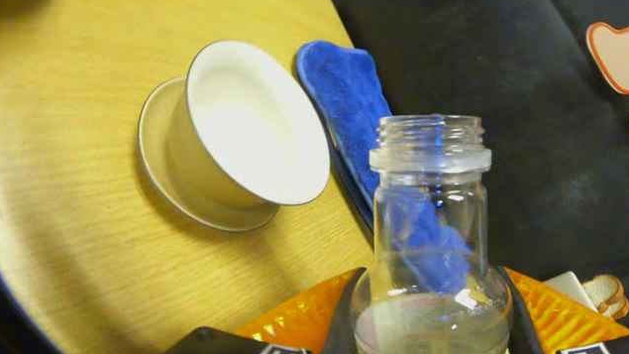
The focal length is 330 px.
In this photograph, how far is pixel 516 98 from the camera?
399 millimetres

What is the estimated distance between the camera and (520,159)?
417mm

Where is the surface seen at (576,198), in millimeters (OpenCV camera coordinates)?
(403, 56, 371)

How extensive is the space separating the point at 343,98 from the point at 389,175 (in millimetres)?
248

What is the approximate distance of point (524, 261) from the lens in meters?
0.442

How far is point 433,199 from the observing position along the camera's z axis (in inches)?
3.79

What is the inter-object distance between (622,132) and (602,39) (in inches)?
7.07

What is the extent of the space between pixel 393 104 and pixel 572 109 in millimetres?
308

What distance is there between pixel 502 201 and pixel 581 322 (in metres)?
0.437

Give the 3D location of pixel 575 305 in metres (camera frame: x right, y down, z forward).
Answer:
(0.090, 0.063, 0.081)

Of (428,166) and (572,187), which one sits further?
(572,187)

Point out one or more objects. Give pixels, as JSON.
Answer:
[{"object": "tilted water bottle", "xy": [432, 285]}, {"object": "uncovered teacup", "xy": [248, 135]}]

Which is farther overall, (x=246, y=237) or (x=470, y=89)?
(x=470, y=89)

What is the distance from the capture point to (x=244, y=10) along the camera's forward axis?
0.284 meters

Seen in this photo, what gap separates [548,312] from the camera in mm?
84

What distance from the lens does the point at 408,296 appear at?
4.05 inches

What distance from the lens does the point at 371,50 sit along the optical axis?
0.510 meters

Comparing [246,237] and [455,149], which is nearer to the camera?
[455,149]
